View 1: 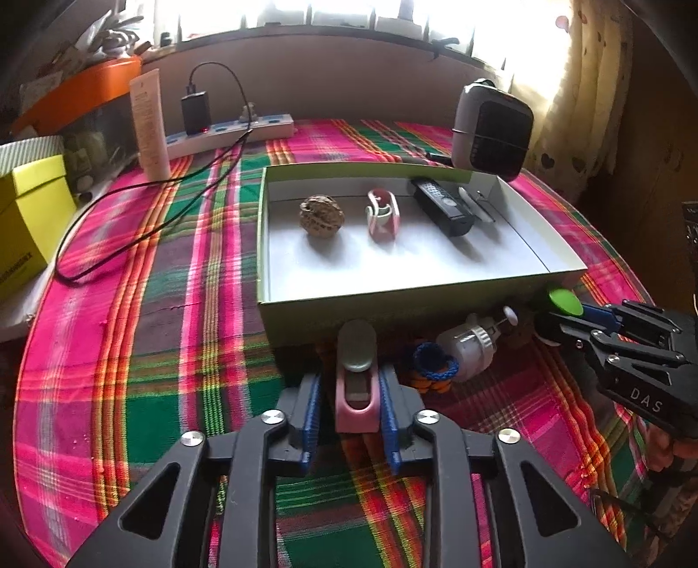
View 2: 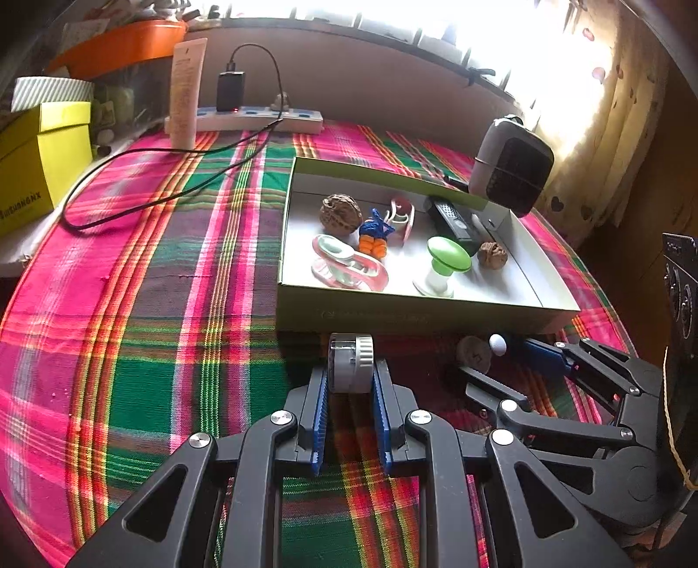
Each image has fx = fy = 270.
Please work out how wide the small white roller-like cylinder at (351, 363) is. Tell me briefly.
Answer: The small white roller-like cylinder at (351, 363) measures 19 mm across.
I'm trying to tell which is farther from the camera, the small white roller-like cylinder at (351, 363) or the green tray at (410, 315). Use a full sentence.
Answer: From the camera's viewpoint, the farther of the small white roller-like cylinder at (351, 363) and the green tray at (410, 315) is the green tray.
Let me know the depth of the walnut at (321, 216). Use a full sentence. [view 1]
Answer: The z-distance from the camera to the walnut at (321, 216) is 176 mm.
